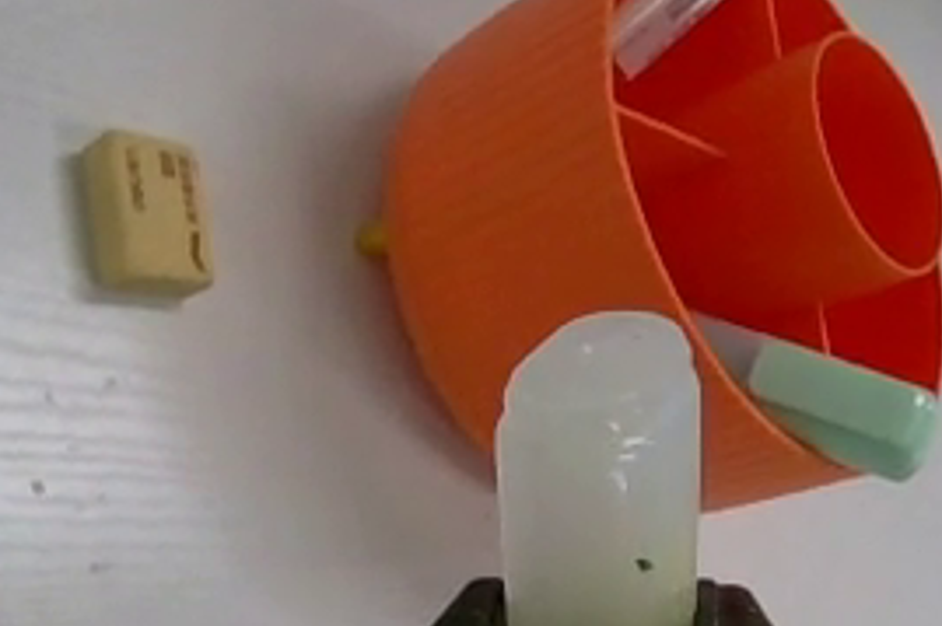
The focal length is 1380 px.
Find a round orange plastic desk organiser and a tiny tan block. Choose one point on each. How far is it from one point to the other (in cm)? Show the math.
Round orange plastic desk organiser: at (558, 190), depth ≈ 29.3 cm
Tiny tan block: at (145, 208), depth ≈ 29.0 cm
Offset across the image ≈ 8.8 cm
Depth offset = 29.3 - 29.0 = 0.3 cm
Straight-line distance = sqrt(offset across the image^2 + depth offset^2) = sqrt(8.8^2 + 0.3^2) = 8.8 cm
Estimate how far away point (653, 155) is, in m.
0.315
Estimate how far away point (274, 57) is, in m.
0.344
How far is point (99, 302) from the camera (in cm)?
29.0
